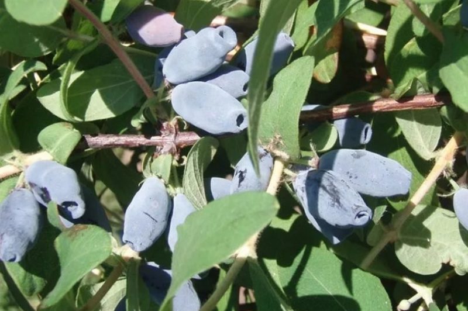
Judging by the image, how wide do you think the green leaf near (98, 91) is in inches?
0.5 inches
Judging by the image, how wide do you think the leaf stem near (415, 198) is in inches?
0.1 inches
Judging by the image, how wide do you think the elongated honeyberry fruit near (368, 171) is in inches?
0.4 inches
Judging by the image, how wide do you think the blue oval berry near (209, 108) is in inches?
0.4 inches
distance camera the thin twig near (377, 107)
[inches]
11.4 inches
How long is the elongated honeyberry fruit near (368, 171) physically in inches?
0.9 inches
